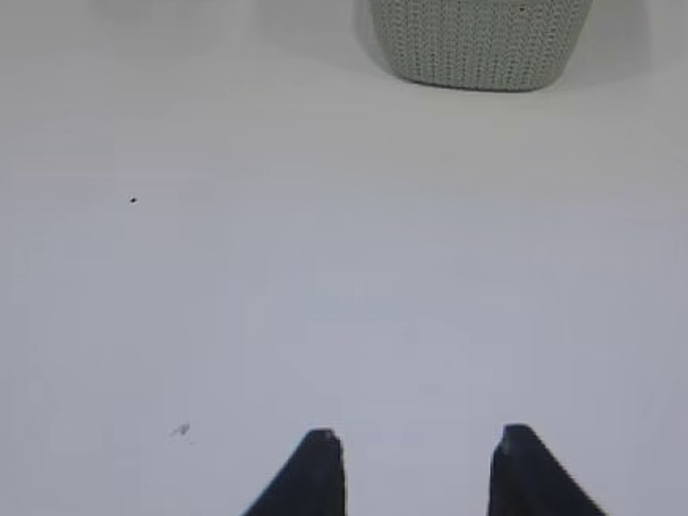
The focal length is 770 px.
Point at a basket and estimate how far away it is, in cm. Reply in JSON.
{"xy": [446, 34], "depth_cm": 48.3}
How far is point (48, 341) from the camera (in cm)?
39.1
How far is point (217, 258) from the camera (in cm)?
42.7
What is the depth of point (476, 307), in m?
0.411
